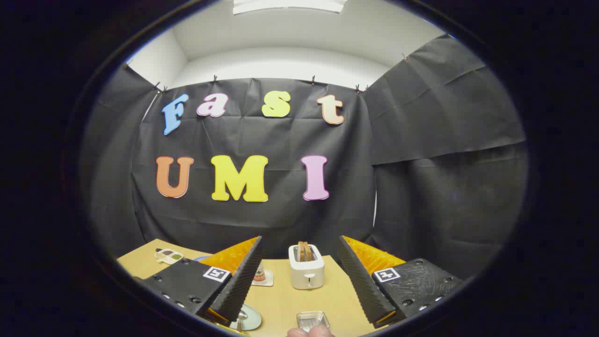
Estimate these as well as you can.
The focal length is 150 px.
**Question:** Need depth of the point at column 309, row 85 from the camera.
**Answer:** 1.011 m.

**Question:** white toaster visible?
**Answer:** Yes.

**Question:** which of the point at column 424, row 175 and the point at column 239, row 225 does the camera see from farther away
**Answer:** The point at column 239, row 225.

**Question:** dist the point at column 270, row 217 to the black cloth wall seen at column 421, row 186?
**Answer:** 0.809 m.

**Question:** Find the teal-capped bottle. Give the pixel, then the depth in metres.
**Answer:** This image doesn't seem to have a teal-capped bottle in it.

